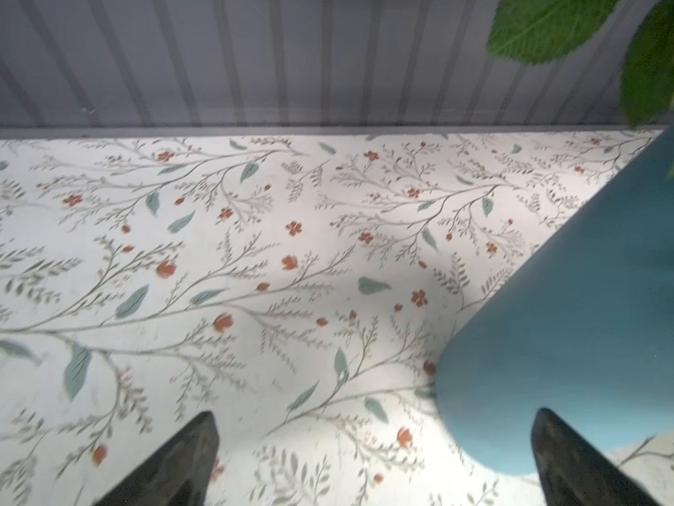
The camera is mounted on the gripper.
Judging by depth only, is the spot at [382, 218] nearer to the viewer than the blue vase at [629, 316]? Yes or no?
no
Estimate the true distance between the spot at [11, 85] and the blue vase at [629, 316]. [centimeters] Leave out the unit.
56.6
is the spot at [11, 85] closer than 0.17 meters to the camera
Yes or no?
no
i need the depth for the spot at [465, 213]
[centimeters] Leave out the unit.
35.4
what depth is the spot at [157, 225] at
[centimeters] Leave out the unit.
32.7
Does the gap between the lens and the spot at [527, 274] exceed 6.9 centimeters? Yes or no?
yes
